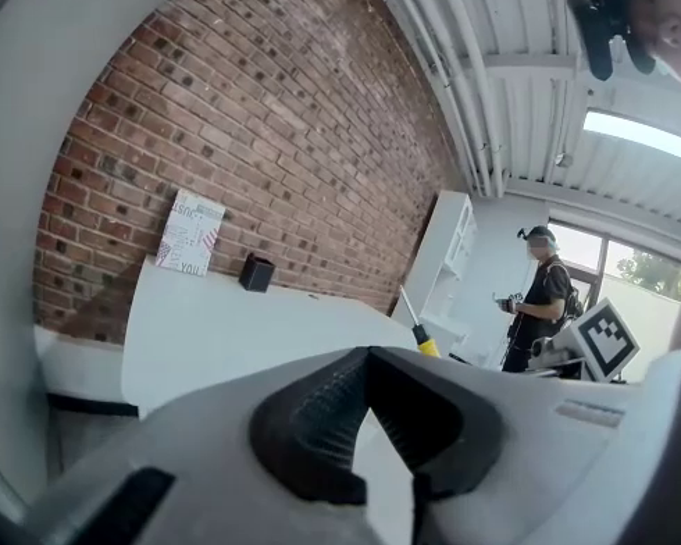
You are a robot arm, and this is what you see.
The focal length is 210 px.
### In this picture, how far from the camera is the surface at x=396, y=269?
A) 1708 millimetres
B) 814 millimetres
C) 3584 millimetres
A)

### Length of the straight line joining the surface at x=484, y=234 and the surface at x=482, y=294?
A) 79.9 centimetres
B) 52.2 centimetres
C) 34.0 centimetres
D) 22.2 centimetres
A)

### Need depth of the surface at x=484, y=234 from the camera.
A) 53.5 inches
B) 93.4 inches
B)

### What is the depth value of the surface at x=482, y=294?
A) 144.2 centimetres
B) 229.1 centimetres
B)

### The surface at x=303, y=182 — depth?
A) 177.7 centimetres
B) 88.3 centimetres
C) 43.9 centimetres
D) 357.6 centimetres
B)

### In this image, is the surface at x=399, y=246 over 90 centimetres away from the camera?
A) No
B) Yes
B)

